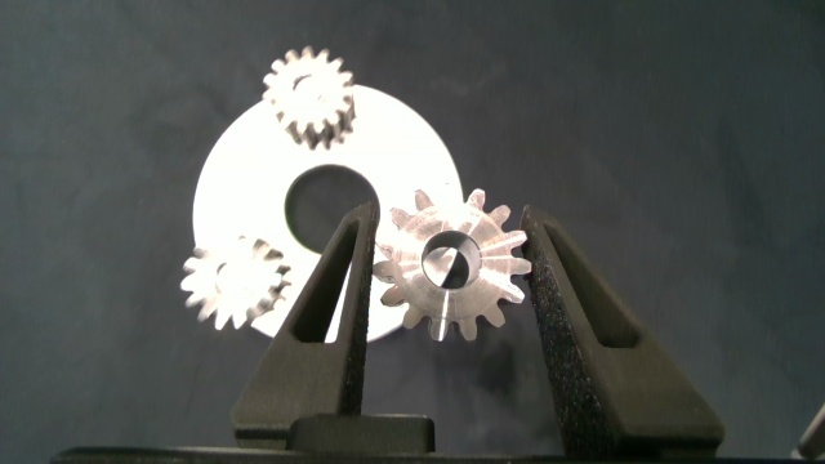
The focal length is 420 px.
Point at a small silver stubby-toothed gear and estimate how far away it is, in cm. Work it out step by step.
Location: (307, 94)
Edges: (285, 54), (342, 135)
Span in pixels = √((342 - 285)² + (135 - 54)²) = 99 px
True span ≈ 4.6 cm
Depth = focal length · true span / span in pixels = 420 · 4.6 / 99 = 19.5 cm
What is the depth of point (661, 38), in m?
0.261
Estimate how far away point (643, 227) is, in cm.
24.5
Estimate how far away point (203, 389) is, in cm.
20.6
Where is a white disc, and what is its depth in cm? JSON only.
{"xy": [393, 150], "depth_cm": 22.8}
